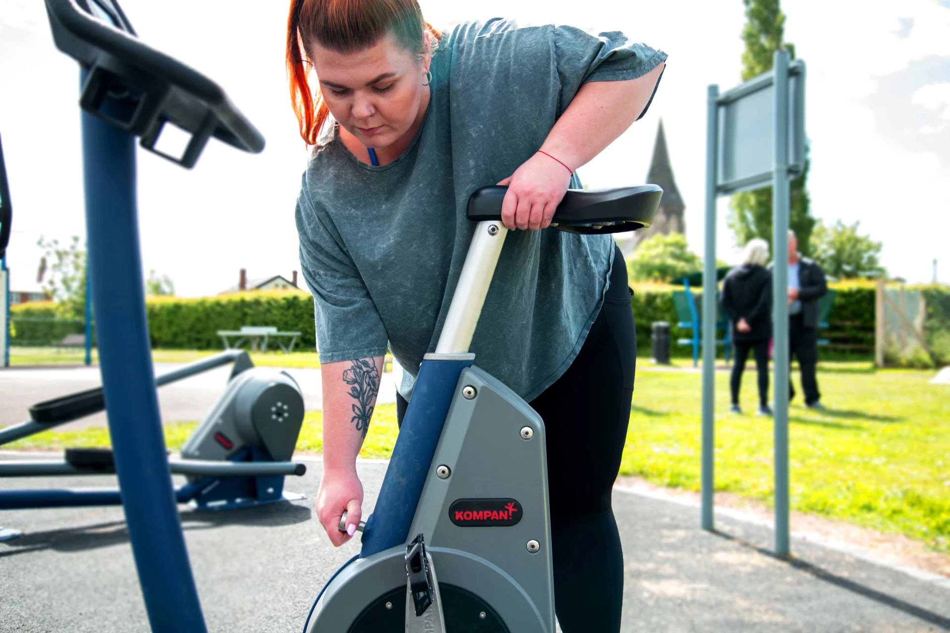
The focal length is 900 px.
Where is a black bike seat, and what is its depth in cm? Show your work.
Position in the image: (582, 208)
Endpoints: (468, 206), (654, 208)
Apparent span = sqrt((654 - 468)^2 + (208 - 206)^2) = 186 px
Actual span ≈ 26.3 cm
Distance from the camera = focal length * actual span / apparent span = 900 * 26.3 / 186 = 127.3 cm
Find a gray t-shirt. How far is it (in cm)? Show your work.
Position in the image: (427, 227)
Endpoints: (379, 355), (564, 27)
Apparent span = sqrt((564 - 379)^2 + (355 - 27)^2) = 377 px
Actual span ≈ 58.4 cm
Distance from the camera = focal length * actual span / apparent span = 900 * 58.4 / 377 = 139.4 cm
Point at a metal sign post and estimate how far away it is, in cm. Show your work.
Position in the image: (736, 168)
Endpoints: (777, 54), (777, 551)
Apparent span = 551 - 54 = 497 px
Actual span ≈ 195.0 cm
Distance from the camera = focal length * actual span / apparent span = 900 * 195.0 / 497 = 353.1 cm
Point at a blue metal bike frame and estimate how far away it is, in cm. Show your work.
Position in the image: (411, 456)
Endpoints: (371, 554), (448, 361)
Apparent span = sqrt((448 - 371)^2 + (554 - 361)^2) = 208 px
Actual span ≈ 29.7 cm
Distance from the camera = focal length * actual span / apparent span = 900 * 29.7 / 208 = 128.5 cm
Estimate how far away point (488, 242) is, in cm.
128.5
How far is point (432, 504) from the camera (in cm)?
126.9
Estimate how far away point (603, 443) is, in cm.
151.2
